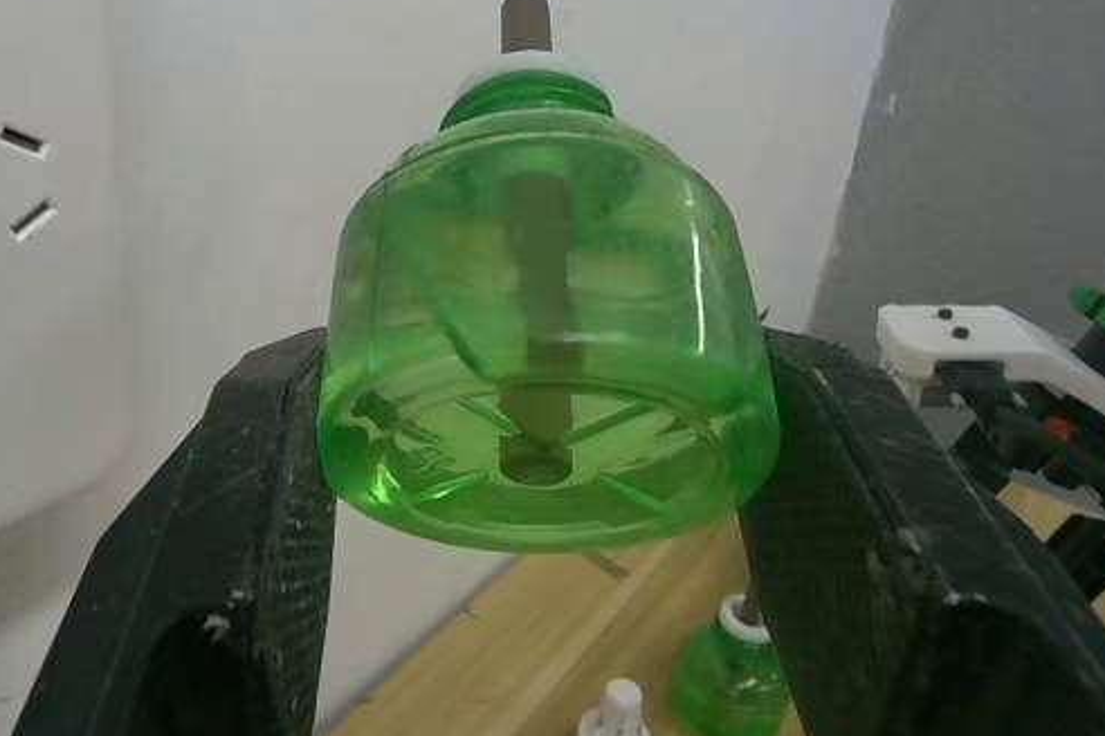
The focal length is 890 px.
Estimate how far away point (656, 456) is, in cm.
7.9
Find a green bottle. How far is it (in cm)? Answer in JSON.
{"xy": [549, 375], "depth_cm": 7.0}
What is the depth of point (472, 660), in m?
0.373
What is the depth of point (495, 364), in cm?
7.0
